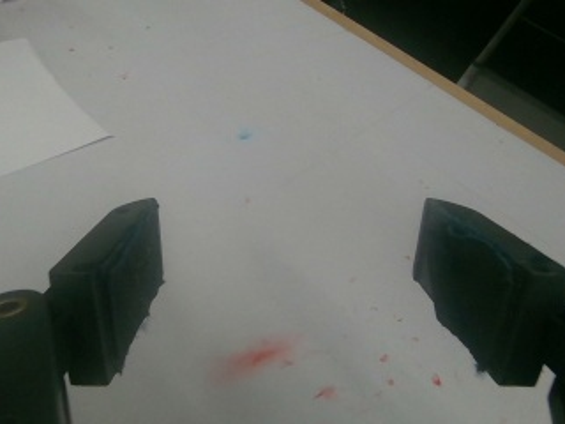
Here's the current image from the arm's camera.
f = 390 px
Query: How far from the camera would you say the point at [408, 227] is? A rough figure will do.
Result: 0.25 meters from the camera.
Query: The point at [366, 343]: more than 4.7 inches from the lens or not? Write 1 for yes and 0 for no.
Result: 1
